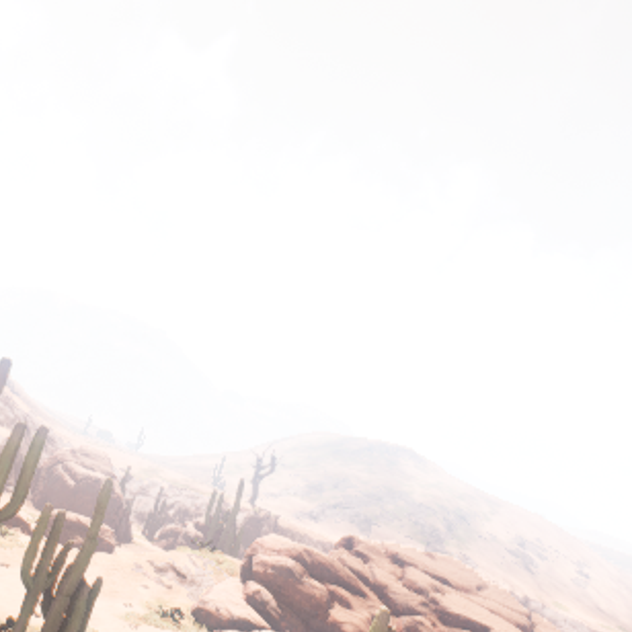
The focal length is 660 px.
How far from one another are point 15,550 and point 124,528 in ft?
70.5

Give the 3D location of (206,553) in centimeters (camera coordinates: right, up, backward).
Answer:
(-471, -935, -2767)

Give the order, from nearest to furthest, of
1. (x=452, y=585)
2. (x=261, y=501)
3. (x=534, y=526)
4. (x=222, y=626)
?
1. (x=222, y=626)
2. (x=452, y=585)
3. (x=261, y=501)
4. (x=534, y=526)

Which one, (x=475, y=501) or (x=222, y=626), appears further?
(x=475, y=501)

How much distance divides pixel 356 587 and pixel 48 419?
50920 millimetres

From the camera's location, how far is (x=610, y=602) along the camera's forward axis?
76.9 meters

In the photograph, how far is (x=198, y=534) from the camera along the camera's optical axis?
48.7 meters

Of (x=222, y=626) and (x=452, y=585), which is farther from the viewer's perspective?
(x=452, y=585)

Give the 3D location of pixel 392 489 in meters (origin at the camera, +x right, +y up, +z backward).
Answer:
(7.83, -19.44, -83.30)

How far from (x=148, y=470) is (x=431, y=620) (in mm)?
46494

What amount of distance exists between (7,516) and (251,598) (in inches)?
449

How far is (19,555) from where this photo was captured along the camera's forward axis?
23.0 metres

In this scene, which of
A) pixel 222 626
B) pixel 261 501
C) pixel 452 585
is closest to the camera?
pixel 222 626

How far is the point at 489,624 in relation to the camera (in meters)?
24.5

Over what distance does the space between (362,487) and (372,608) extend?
5906 centimetres

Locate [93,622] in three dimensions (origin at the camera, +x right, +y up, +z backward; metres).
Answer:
(-6.45, -8.55, -19.06)

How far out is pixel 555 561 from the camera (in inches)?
3173

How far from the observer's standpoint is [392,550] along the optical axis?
28943 millimetres

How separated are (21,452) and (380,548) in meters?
28.6

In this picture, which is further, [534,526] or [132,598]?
[534,526]

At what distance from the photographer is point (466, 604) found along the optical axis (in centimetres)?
2597

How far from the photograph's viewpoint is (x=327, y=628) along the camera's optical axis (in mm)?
23160

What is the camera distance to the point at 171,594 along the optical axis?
2441 centimetres
